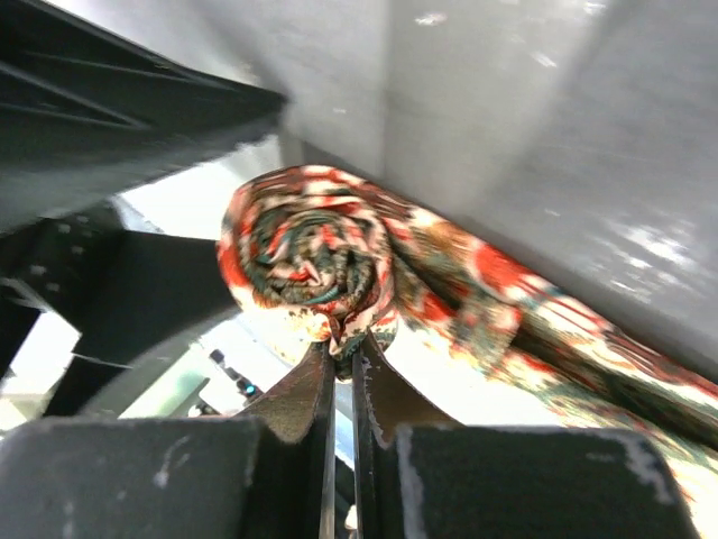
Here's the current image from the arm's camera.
Please give distance of the surface at (x=603, y=35) from the surface at (x=194, y=162).
A: 3.7 in
B: 2.1 in
Answer: A
Find the distance between the surface at (x=194, y=162) and the camera.
A: 6.4 in
B: 4.6 in
Answer: B
From where the camera stands, is the surface at (x=298, y=79) or the surface at (x=675, y=110) closer?
A: the surface at (x=298, y=79)
B: the surface at (x=675, y=110)
Answer: B
How much distance separates the camera from the surface at (x=677, y=124)?
A: 4.0 in
B: 2.5 in
C: 6.5 in
Answer: B
please estimate depth for the surface at (x=603, y=35)
A: 2.4 in
B: 1.3 in
C: 0.7 in
Answer: A
Which is at less depth: the surface at (x=274, y=94) or the surface at (x=683, y=189)?
A: the surface at (x=274, y=94)
B: the surface at (x=683, y=189)
Answer: B
How far are the surface at (x=298, y=79) and the surface at (x=274, y=94) from each other (inches)?
Answer: 0.4 in.
